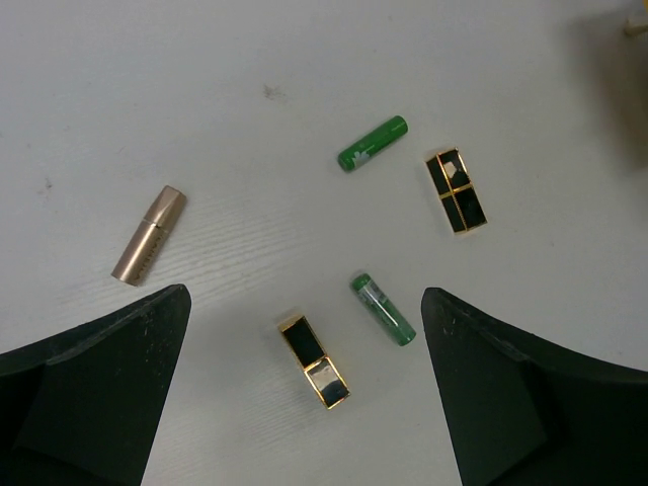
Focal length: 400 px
Question: closest to cam between the point at (490, 360) and the point at (96, 279)?
Answer: The point at (490, 360), I think.

Question: closest to cam between the rose-gold tube located at (149, 235) and the point at (567, 188)?
Answer: The rose-gold tube located at (149, 235), I think.

Question: closest to cam between the point at (446, 324) and the point at (504, 469)?
Answer: The point at (504, 469), I think.

Question: closest to cam between the point at (542, 228) and the point at (342, 466)?
Answer: The point at (342, 466), I think.

Question: Checking: how far is the rose-gold tube located at (149, 235) from the point at (342, 466)? Roughly is fine.
Answer: Close to 24 centimeters.

Question: need distance the point at (504, 469) to the point at (490, 360)
Roughly is fine.
Answer: Roughly 2 centimeters.

